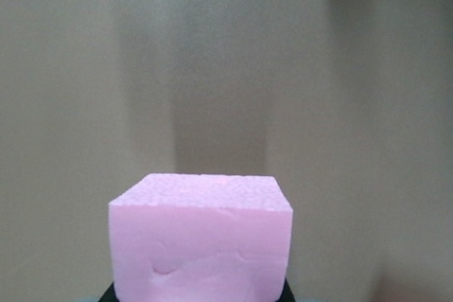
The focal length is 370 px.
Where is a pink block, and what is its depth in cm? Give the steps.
Position in the image: (200, 242)
Endpoints: (113, 275), (284, 275)
Apparent size = 284 - 113 = 171 px
Physical size: about 5.7 cm
Distance from the camera = focal length * physical size / apparent size = 370 * 5.7 / 171 = 12.3 cm
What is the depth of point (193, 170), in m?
0.247
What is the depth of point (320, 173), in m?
0.244
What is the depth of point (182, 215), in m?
0.118
